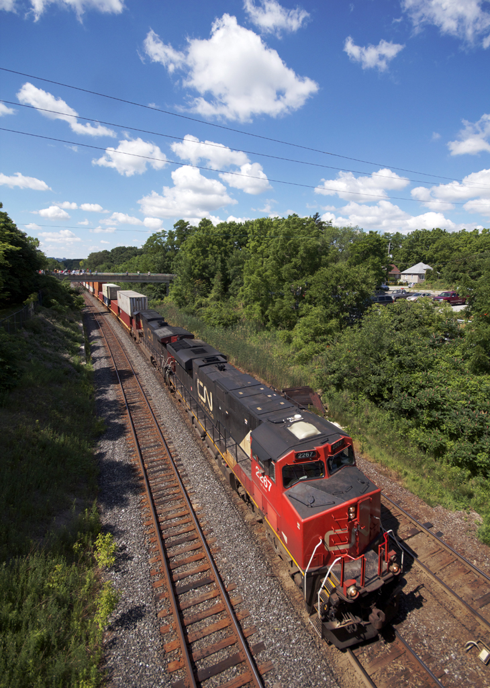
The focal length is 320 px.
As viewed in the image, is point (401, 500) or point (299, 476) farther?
point (401, 500)

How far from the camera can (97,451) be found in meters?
13.2

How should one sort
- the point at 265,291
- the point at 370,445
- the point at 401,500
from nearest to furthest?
1. the point at 401,500
2. the point at 370,445
3. the point at 265,291

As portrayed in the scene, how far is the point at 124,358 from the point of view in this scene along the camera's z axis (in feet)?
83.7

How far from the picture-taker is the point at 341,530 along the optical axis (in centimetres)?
672

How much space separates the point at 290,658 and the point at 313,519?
2.57m

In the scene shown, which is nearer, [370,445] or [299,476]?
[299,476]

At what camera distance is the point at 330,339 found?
76.7 feet

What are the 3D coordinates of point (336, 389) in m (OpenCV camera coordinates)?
(5.17, 2.56, 18.11)

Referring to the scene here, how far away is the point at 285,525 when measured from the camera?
7.09 metres

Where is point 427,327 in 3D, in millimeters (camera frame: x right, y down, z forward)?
(10772, -972, 18953)

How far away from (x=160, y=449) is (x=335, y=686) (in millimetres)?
9286

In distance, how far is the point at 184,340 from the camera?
18312 mm

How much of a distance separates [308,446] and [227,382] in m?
5.17

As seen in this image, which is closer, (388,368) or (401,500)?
(401,500)

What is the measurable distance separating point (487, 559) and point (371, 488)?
13.9ft

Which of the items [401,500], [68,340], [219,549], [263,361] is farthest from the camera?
[68,340]

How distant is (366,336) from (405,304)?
17.8 feet

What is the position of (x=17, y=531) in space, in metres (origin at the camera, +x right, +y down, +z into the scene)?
(-6.07, 4.98, 8.54)

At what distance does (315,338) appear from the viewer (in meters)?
24.8

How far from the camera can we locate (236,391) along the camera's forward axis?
36.4 feet

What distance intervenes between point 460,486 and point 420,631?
593 centimetres

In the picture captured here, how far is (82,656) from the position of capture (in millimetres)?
5910
